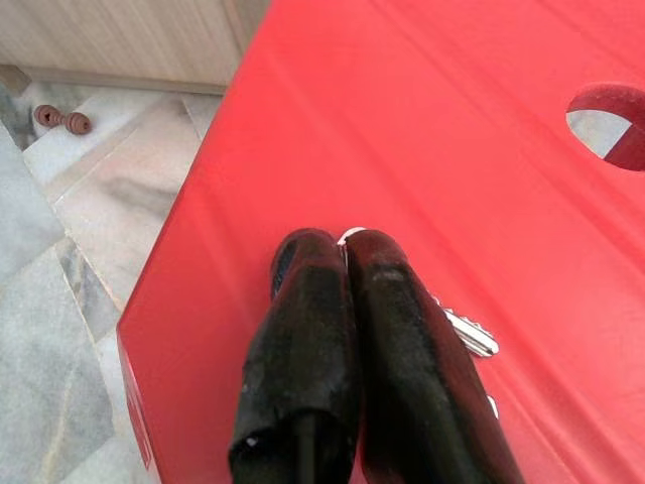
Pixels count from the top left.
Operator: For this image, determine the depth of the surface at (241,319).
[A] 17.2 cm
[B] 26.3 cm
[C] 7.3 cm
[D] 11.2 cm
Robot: [D]
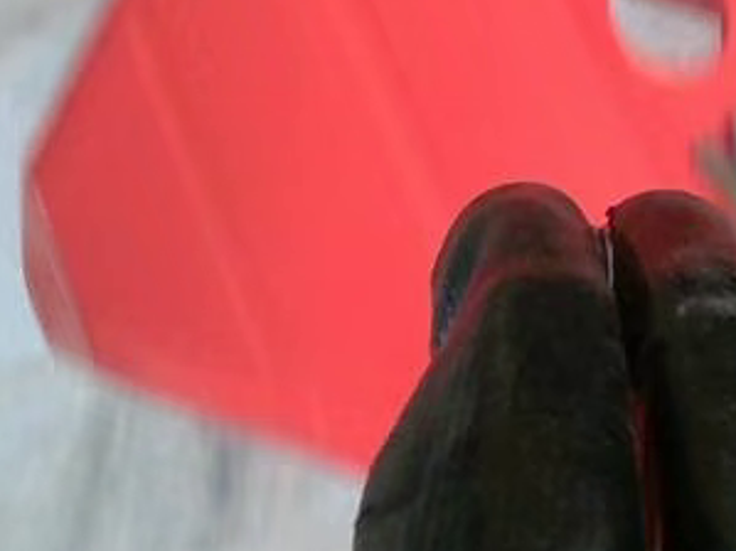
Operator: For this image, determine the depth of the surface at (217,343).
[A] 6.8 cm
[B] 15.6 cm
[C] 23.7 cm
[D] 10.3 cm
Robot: [C]
